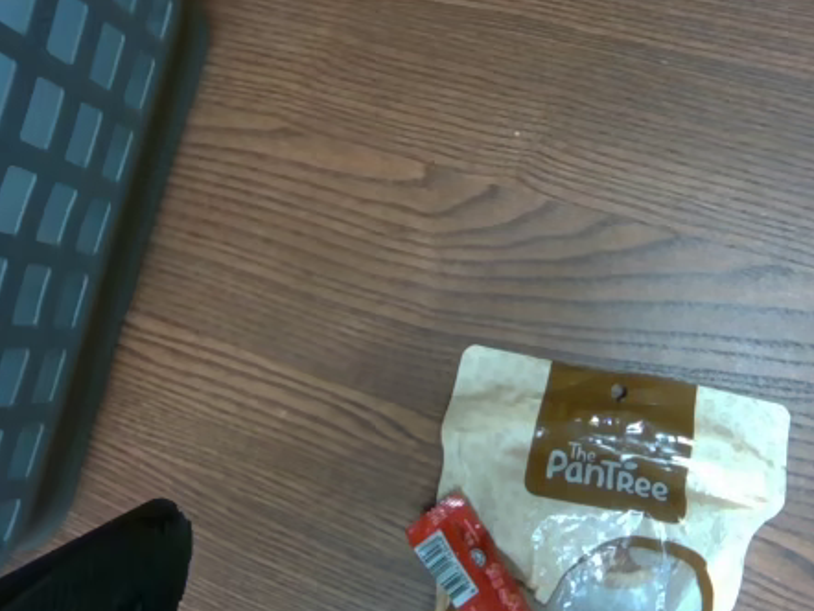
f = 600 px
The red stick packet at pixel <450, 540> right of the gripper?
No.
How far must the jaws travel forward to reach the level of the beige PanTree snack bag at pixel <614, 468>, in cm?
14.7 centimeters.
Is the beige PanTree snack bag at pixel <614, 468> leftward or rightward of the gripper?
Right.
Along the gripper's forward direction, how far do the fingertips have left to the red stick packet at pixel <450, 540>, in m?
0.134 meters.
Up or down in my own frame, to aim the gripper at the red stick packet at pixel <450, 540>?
Down.
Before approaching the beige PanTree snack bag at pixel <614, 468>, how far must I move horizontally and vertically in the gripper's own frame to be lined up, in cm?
Right by 5.5 centimeters, down by 10.9 centimeters.
